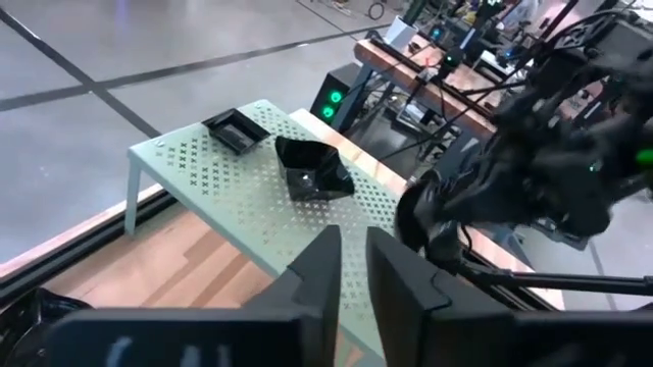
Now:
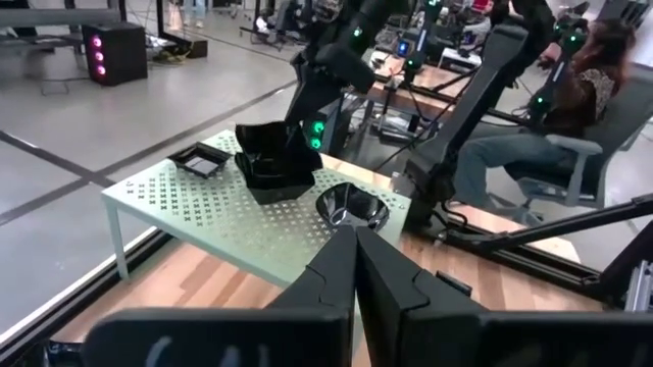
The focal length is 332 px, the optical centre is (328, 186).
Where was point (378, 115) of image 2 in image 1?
[393, 98]
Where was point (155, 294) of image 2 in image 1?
[158, 257]
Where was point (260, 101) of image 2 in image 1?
[281, 50]
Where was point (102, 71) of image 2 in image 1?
out of view
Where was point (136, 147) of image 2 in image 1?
[144, 66]
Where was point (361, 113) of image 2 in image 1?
[380, 92]
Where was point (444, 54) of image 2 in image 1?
[482, 57]
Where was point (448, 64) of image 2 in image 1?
[481, 68]
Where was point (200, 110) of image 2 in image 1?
[218, 44]
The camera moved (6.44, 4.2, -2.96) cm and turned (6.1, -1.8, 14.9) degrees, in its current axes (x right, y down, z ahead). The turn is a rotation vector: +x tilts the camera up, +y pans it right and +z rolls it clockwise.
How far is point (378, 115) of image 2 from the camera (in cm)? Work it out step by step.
Same point in image 1: (393, 98)
Lens distortion: small
Without the rotation = (393, 98) rotated by (-6.1, 1.8, -14.9) degrees = (382, 119)
Parallax in x = 382 - 378 = 4 px, too small to triangulate
Estimated depth ≈ 304.9 cm
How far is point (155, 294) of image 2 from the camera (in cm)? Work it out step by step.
Same point in image 1: (158, 257)
Lens distortion: small
Without the rotation = (158, 257) rotated by (-6.1, 1.8, -14.9) degrees = (194, 335)
Parallax in y = 335 - 294 = 41 px
Pixels from centre = 335 - 186 = 149 px
Depth = (focal length * move down - pixels from centre * move ahead) / parallax = (332 * 4.2 - 149 * (-2.96)) / 41 = (1394.4 - (-441.04)) / 41 = 1835.44 / 41 = 44.8 cm
